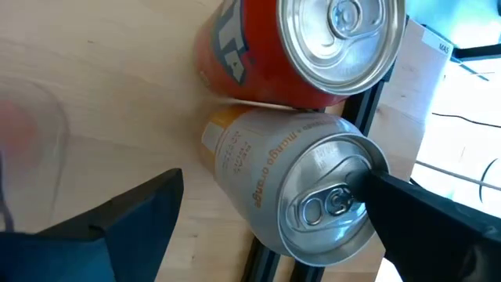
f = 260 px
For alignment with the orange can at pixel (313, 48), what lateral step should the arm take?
right 0.4 inches
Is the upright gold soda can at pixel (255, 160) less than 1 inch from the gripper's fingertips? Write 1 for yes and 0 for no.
1
